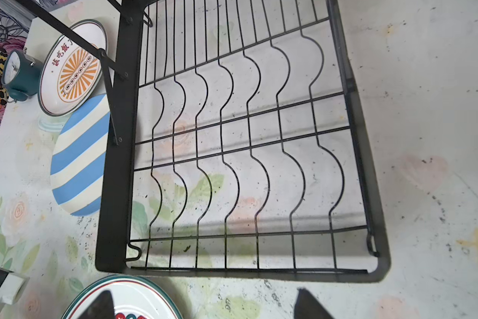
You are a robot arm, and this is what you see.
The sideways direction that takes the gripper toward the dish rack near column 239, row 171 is right.
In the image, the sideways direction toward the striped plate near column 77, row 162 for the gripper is left.
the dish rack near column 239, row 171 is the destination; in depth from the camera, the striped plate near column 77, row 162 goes closer
